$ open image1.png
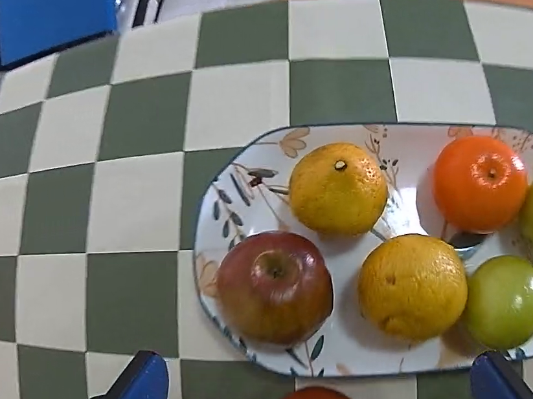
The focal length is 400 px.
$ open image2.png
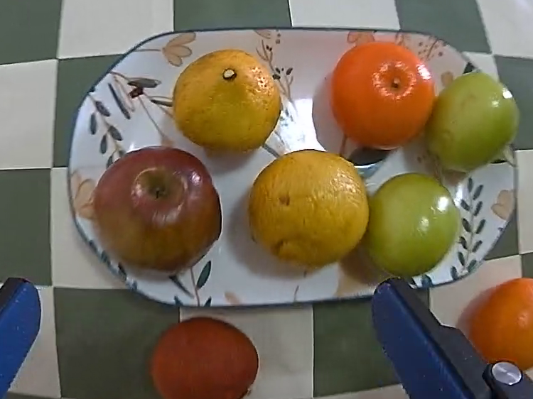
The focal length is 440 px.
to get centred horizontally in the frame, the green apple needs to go left.
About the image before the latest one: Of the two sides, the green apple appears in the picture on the right.
